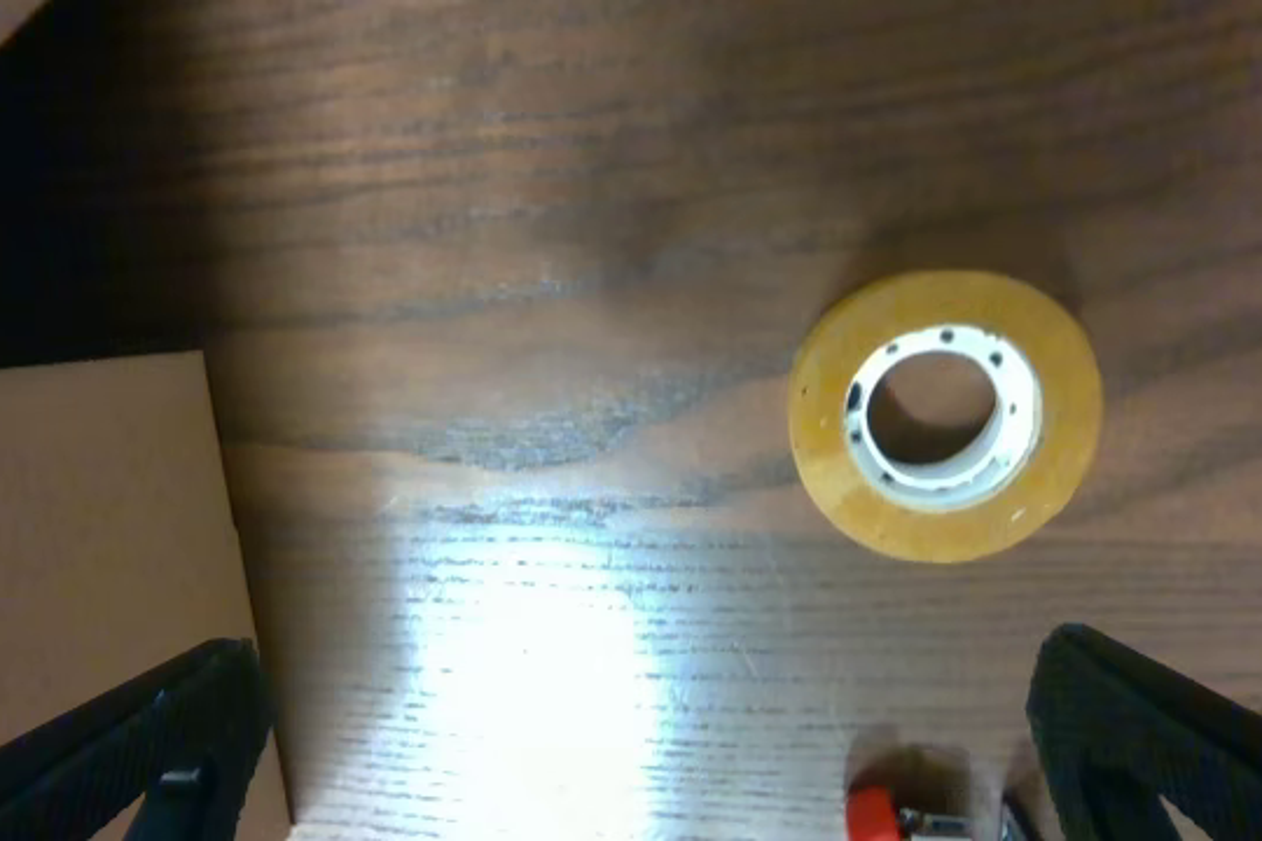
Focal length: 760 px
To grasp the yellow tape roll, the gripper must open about 55 mm.
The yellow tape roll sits 143 mm from the camera.
